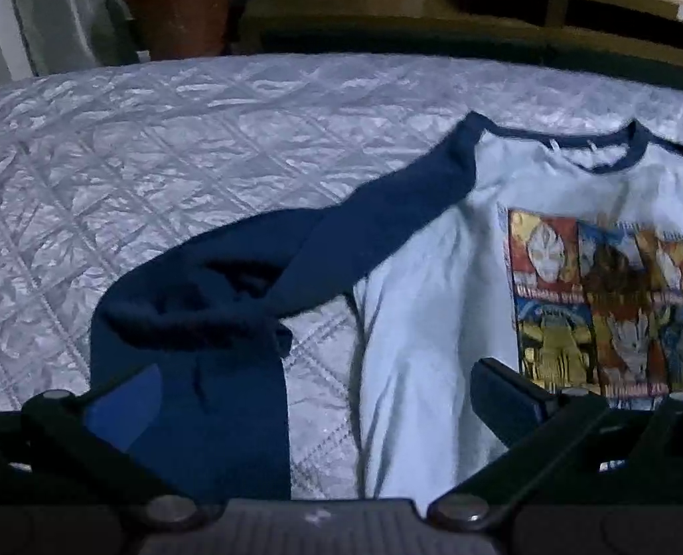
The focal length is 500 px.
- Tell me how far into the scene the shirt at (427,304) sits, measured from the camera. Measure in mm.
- 262 millimeters.
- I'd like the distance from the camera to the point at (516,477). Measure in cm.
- 6.7 centimeters.
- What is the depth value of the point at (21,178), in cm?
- 33.4 centimeters.
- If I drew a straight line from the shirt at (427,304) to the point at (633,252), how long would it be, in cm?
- 14.8 centimeters.
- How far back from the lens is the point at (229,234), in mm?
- 266 millimeters.
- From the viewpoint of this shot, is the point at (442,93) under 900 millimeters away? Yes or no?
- Yes.
